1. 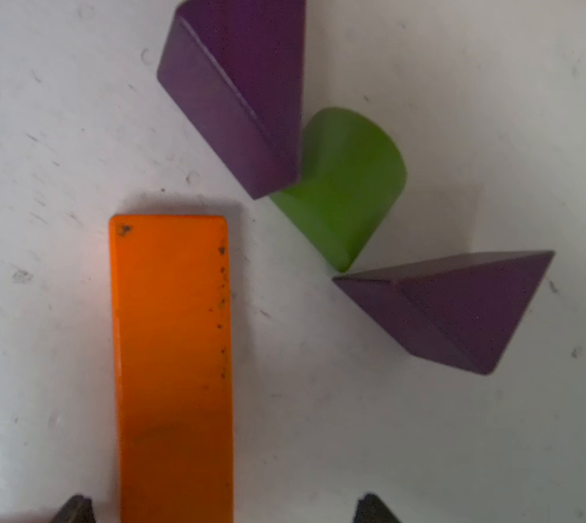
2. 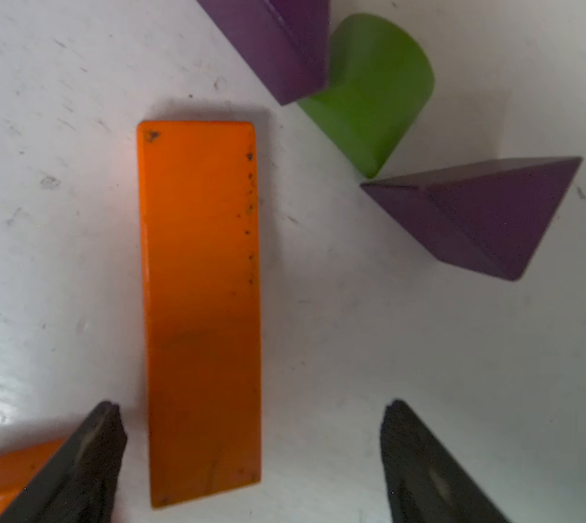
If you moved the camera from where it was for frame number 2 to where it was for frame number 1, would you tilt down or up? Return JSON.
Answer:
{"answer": "up"}
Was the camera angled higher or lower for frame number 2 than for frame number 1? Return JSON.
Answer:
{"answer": "lower"}
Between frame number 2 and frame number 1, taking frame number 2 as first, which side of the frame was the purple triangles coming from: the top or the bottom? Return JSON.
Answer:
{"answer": "the top"}
